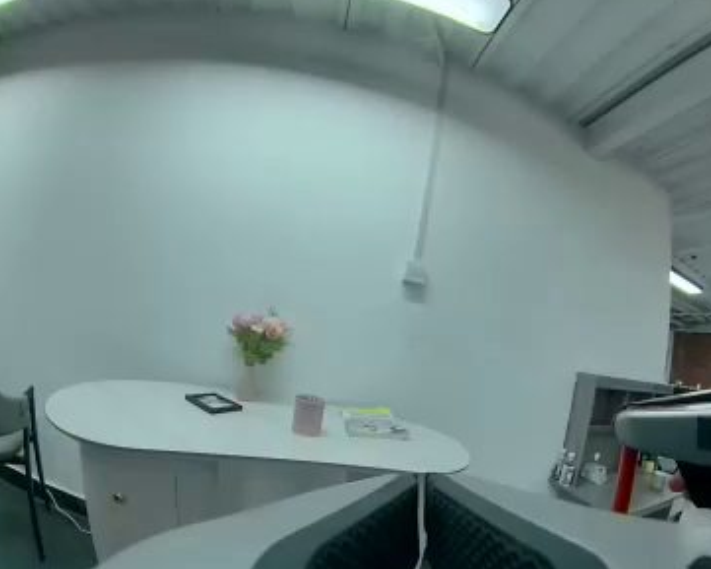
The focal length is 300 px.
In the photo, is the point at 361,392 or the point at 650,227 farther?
the point at 650,227

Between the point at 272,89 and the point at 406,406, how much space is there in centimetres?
161.6

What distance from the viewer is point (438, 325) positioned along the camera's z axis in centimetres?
128.5

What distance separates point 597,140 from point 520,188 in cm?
76.4

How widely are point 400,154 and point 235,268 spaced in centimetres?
89.4

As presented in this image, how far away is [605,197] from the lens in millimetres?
1506

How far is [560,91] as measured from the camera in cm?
143.4

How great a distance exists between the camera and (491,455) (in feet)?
4.01

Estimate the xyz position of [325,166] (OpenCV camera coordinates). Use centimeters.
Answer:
(-14.0, -52.6, 133.6)

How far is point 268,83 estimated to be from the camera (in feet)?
4.49

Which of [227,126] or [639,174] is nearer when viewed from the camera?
[227,126]

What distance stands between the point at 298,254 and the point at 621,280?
6.302 ft

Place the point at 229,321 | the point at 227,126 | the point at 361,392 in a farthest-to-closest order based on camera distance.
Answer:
1. the point at 227,126
2. the point at 361,392
3. the point at 229,321

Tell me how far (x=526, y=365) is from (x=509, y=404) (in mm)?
227

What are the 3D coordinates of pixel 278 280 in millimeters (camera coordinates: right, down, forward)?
(-317, -19, 1253)

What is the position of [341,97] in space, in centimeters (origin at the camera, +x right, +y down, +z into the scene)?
(-9.6, -91.2, 139.1)

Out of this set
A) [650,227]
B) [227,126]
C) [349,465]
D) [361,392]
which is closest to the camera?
[349,465]

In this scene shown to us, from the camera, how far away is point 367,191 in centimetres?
133.6

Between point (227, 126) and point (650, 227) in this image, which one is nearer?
point (227, 126)

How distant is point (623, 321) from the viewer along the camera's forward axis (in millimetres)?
1406

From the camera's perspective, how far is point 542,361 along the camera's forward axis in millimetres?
1313

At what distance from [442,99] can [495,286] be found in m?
1.04

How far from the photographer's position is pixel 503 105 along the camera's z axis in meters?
1.49
